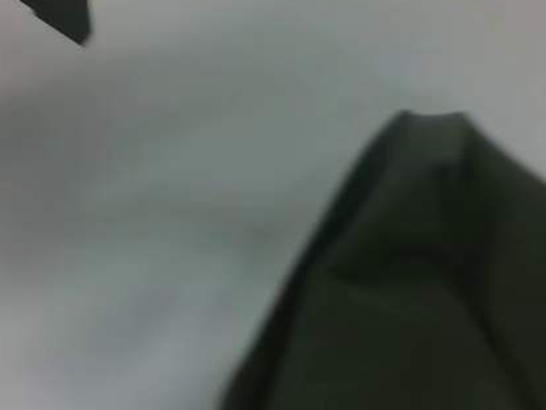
For this image, determine the depth of pixel <525, 20>.
1) 0.125 metres
2) 0.380 metres
3) 0.662 metres
4) 0.218 metres
2
Could you tell me how far apart pixel <179, 58> and pixel <231, 182> really are?
1) 0.066 metres
2) 0.137 metres
1
What's the depth to pixel <373, 26>?
1) 0.379 metres
2) 0.791 metres
1
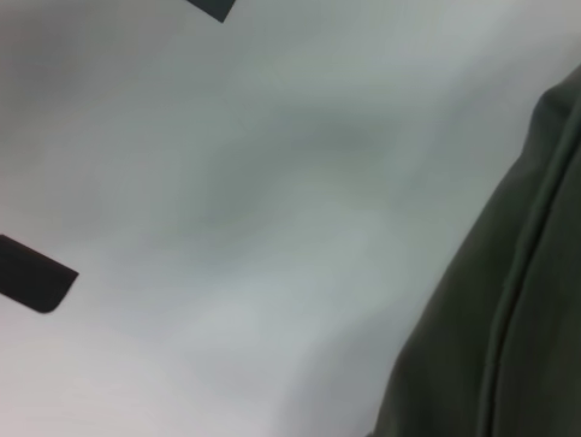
For this image, determine the depth of pixel <17, 161>.
1) 0.510 metres
2) 0.239 metres
2
Could you tell me how far apart pixel <520, 152> and pixel <303, 206> really are?
1) 0.075 metres
2) 0.041 metres
1
What's the depth to pixel <403, 21>?
1) 0.246 metres
2) 0.466 metres
1
